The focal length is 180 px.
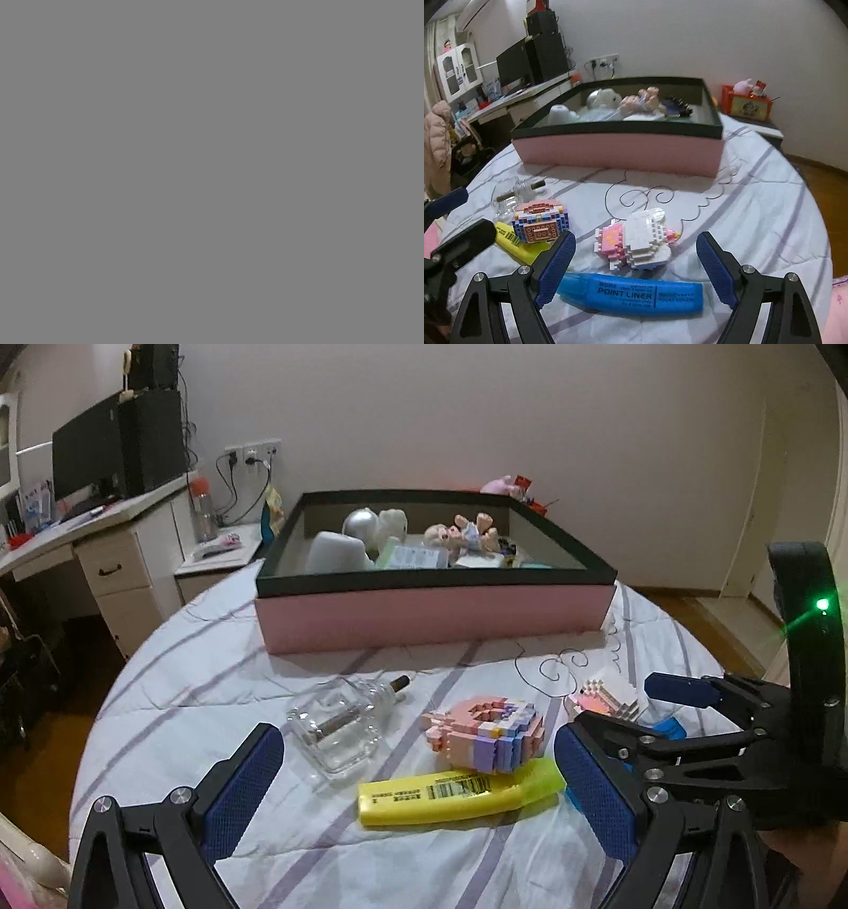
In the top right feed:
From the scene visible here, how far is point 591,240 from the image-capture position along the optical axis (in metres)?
0.13

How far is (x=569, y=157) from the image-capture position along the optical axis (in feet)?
0.68

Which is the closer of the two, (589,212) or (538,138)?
(589,212)

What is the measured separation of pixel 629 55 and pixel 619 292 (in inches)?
52.54

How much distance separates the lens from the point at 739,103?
897 millimetres

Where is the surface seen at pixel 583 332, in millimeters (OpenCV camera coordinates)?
(-35, 104, 76)

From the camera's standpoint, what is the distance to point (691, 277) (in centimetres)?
10.0

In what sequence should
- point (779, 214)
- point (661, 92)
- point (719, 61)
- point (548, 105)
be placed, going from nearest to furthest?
point (779, 214), point (548, 105), point (661, 92), point (719, 61)

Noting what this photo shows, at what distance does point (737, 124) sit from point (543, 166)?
0.31 metres

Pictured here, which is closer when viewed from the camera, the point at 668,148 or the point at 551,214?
the point at 551,214

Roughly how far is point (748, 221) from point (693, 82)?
0.29 metres

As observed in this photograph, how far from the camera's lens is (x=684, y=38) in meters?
0.90

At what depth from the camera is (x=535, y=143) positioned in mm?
206

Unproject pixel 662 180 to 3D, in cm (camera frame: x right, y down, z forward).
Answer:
(2.6, 0.9, 17.5)

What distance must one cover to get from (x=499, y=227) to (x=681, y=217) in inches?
7.22

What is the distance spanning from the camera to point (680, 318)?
3.12 inches

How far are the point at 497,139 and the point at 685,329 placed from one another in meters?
2.34

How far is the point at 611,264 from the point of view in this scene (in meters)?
0.11

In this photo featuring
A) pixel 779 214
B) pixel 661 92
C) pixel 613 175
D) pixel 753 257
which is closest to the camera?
pixel 753 257

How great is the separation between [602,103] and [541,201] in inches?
7.98

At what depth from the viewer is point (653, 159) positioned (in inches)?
6.99

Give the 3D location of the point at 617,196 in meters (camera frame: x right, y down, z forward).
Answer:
(-0.017, 0.023, 0.166)
